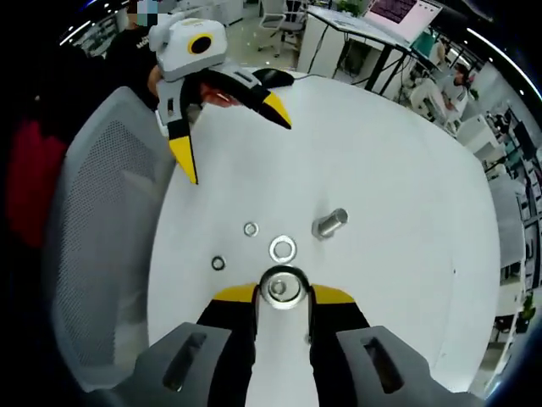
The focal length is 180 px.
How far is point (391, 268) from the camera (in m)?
0.231
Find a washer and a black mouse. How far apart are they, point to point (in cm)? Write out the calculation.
Washer: pixel (281, 239), depth ≈ 23.2 cm
Black mouse: pixel (272, 78), depth ≈ 31.5 cm
Difference across the image ≈ 32.0 cm
Depth difference = 31.5 - 23.2 = 8.3 cm
Total distance = √(difference across the image² + depth difference²) = √(32.0² + 8.3²) = 33.1 cm
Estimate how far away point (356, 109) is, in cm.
34.0
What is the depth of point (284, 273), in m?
0.127
